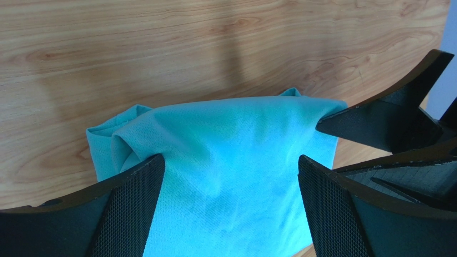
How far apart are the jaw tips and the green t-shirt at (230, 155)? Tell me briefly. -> The fingertips are 41 mm from the green t-shirt at (230, 155).
